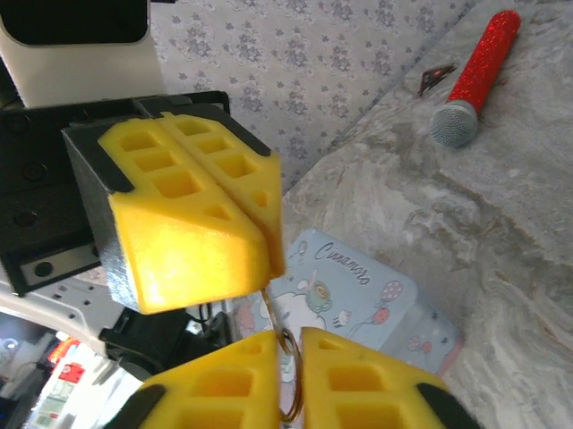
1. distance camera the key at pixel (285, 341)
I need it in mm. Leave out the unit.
87
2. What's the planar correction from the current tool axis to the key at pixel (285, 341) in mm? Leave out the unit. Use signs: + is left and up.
(2, 6)
